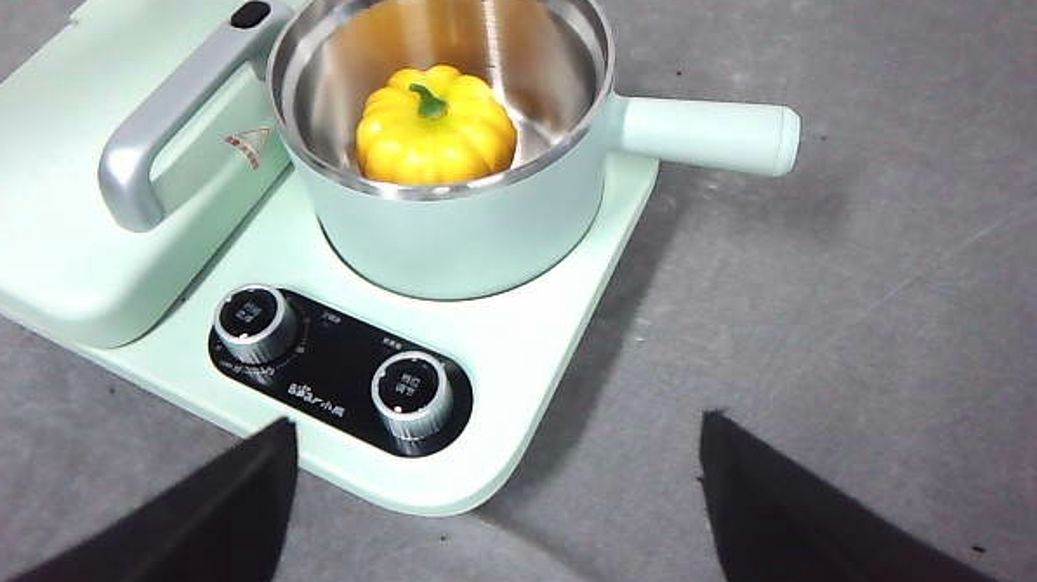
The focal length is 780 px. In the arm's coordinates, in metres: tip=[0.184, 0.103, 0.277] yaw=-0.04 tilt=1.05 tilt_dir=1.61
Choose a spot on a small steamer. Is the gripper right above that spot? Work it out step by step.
Small steamer: pixel (445, 219)
Where the gripper would land: below the image
Offset right in the image ≈ -0.038 m
Offset up in the image ≈ 0.159 m
Image right, in the arm's axes = (cos(yaw), sin(yaw)) = (cos(-0.04), sin(-0.04)) = (0.999, -0.040)
Image up, in the arm's axes = (-sin(yaw), cos(yaw)) = (0.040, 0.999)
Move = offset right × image right + offset up × image up = -0.038 × (0.999, -0.040) + 0.159 × (0.040, 0.999) = (-0.032, 0.160) m
New position = tip + move = (0.184, 0.103) + (-0.032, 0.160) = (0.152, 0.263) m
Distance to move = √((-0.032)² + 0.160²) = 0.163 m
Lined up (within 0.02 m)? 0.163 ≥ 0.02, so no
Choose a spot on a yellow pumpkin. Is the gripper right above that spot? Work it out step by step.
Yellow pumpkin: pixel (435, 125)
Where the gripper would land: below the image
Offset right in the image ≈ -0.049 m
Offset up in the image ≈ 0.228 m
Image right, in the arm's axes = (cos(yaw), sin(yaw)) = (cos(-0.04), sin(-0.04)) = (0.999, -0.040)
Image up, in the arm's axes = (-sin(yaw), cos(yaw)) = (0.040, 0.999)
Move = offset right × image right + offset up × image up = -0.049 × (0.999, -0.040) + 0.228 × (0.040, 0.999) = (-0.040, 0.230) m
New position = tip + move = (0.184, 0.103) + (-0.040, 0.230) = (0.144, 0.333) m
Distance to move = √((-0.040)² + 0.230²) = 0.233 m
Lined up (within 0.02 m)? 0.233 ≥ 0.02, so no
